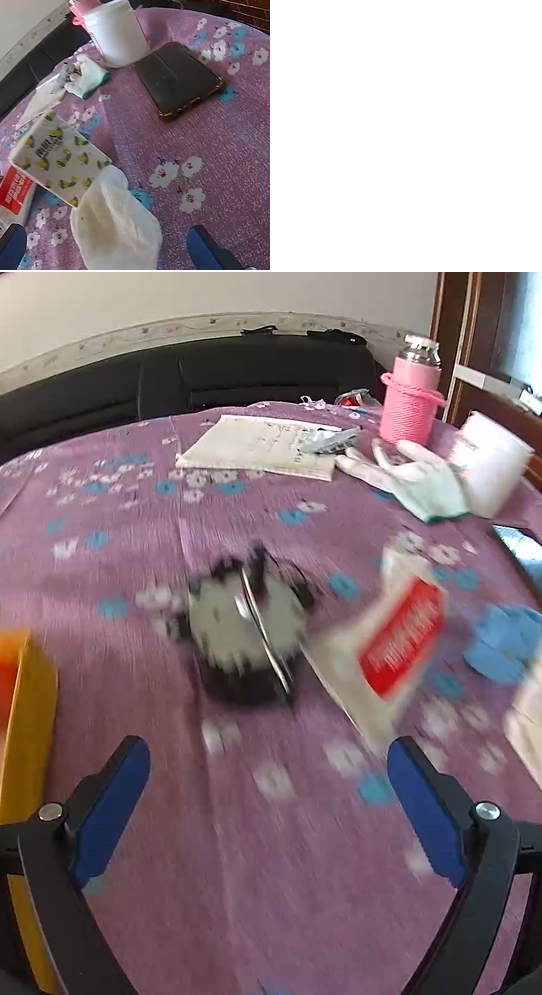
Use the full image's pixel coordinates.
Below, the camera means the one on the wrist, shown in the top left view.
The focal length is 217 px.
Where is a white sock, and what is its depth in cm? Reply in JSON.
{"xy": [120, 243], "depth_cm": 14.1}
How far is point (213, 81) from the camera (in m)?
0.185
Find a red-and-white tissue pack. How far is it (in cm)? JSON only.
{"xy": [13, 196], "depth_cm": 25.7}
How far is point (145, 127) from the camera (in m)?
0.221
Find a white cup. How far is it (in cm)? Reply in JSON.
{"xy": [118, 32], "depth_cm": 28.9}
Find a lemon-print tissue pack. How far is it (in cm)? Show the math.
Position in the image: (62, 159)
Edge pixels: (39, 184), (80, 133)
Size in the image = √((80 − 39)² + (184 − 133)²) = 65 px
True size ≈ 5.3 cm
Depth = focal length × true size ÷ size in the image = 217 × 5.3 ÷ 65 = 17.7 cm
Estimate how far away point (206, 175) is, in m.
0.148
